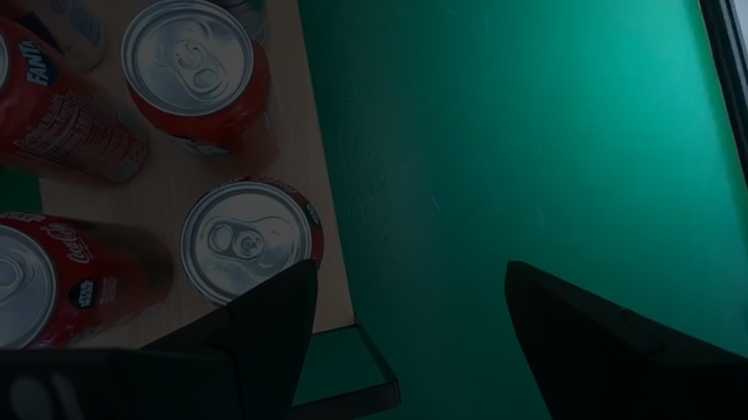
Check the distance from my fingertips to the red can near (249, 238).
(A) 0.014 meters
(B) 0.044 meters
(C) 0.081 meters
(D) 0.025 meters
C
